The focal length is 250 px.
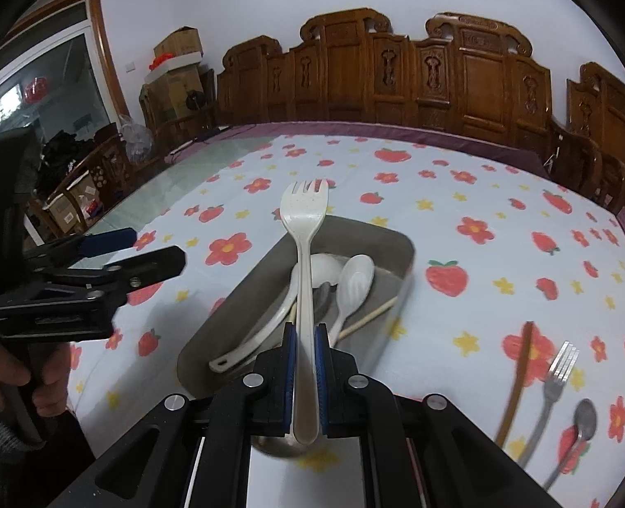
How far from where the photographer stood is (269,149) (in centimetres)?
64.8

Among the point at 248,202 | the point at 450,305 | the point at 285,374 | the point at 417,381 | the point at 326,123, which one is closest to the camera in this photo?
the point at 285,374

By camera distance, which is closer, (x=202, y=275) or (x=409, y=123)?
(x=202, y=275)

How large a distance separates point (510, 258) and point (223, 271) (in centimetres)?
36.6

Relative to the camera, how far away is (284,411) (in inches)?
2.57

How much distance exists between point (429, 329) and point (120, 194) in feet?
4.84

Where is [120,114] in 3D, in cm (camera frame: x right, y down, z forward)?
(-154.5, -118.2, 138.2)

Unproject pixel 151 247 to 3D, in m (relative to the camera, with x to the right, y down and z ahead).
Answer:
(-0.286, -0.016, 0.385)

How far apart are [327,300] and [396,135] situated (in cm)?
93.4

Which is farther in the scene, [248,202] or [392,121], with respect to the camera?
[392,121]

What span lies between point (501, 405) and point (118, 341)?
16.50 inches

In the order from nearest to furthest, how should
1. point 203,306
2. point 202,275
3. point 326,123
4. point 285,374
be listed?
point 285,374
point 203,306
point 202,275
point 326,123

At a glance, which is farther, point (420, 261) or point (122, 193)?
point (122, 193)

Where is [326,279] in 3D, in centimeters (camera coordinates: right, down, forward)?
(1.4, 2.5, 24.4)

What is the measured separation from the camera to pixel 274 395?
0.07m

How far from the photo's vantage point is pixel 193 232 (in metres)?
0.39

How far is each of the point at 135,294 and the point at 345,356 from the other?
33.9cm

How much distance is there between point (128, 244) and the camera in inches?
7.40

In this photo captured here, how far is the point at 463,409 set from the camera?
0.14m

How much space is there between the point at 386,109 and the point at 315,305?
1186mm

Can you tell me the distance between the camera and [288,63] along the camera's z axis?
1.21m

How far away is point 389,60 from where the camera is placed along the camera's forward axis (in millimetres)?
932

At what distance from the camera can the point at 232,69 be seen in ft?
4.62
